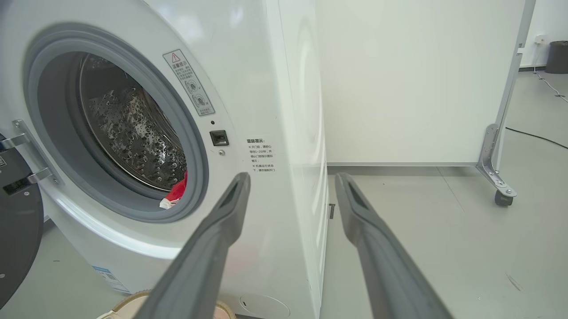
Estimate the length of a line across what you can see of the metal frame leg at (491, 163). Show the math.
Actual size ≈ 26.2 cm
Edges: (484, 135), (503, 205)
Size in pixels = √((503 − 484)² + (205 − 135)²) = 73 px
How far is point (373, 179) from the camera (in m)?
1.004
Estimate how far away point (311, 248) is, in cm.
40.6
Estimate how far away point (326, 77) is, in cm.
82.3
